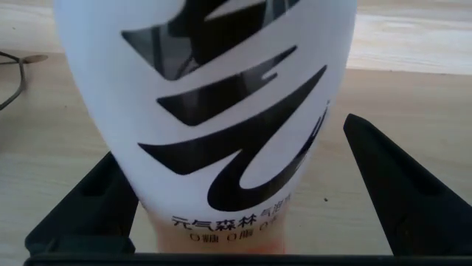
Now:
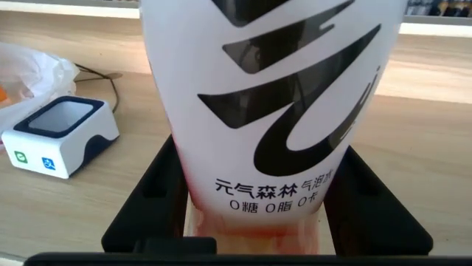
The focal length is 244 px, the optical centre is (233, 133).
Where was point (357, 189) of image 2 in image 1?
on the gripper
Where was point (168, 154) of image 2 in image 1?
on the gripper
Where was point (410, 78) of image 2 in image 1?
[458, 42]
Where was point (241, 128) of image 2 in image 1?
moved
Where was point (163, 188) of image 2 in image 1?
on the gripper
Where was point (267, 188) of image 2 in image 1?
moved
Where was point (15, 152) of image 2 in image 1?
out of view
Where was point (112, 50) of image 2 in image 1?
[28, 22]
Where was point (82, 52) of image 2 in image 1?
out of view
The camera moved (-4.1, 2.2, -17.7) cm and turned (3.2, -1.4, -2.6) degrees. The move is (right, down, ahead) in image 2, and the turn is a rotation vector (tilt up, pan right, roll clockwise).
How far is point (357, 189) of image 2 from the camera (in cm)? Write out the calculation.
Same point in image 1: it moves with the camera, so can't triangulate
Depth ≈ 8.2 cm
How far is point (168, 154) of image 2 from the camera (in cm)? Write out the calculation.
Same point in image 1: it moves with the camera, so can't triangulate
Depth ≈ 9.7 cm
